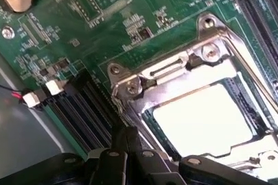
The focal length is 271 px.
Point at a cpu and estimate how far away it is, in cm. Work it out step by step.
Position in the image: (201, 118)
Opposite edges: (170, 141), (238, 107)
Span in the image = √((238 − 170)² + (141 − 107)²) = 76 px
Physical span ≈ 4.2 cm
Distance = focal length × physical span ÷ span in the image = 271 × 4.2 ÷ 76 = 15.0 cm
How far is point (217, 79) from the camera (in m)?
0.134
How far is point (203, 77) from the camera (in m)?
0.136
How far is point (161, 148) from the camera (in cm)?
16.3
